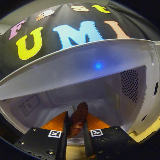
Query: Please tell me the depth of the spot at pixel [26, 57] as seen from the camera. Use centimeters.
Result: ~43.9 cm
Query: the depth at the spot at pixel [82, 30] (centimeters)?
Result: ~41.1 cm
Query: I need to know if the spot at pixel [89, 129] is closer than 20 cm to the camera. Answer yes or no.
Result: yes
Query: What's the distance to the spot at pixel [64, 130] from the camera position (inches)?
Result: ~2.6 in
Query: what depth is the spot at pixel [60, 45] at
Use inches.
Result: ~17.3 in
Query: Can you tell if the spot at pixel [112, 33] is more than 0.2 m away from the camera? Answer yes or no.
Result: yes
